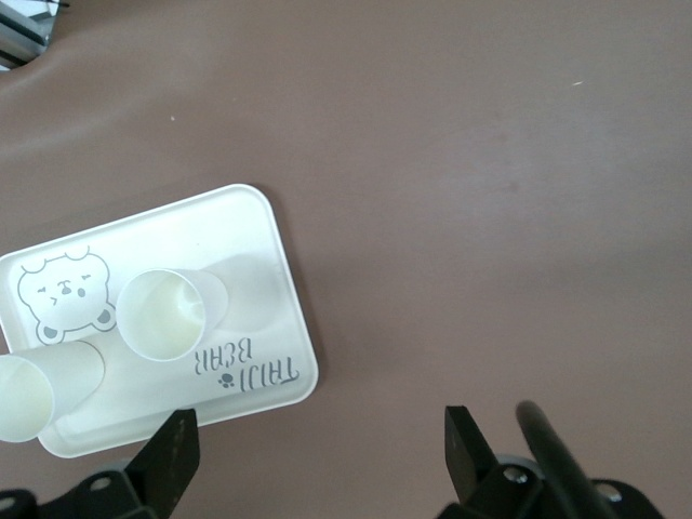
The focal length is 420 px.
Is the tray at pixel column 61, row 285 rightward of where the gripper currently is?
no

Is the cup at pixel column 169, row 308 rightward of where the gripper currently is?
no

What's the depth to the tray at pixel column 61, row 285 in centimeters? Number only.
43.4

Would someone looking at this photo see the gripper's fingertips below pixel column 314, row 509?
no

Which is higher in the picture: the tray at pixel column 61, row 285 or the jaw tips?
the tray at pixel column 61, row 285

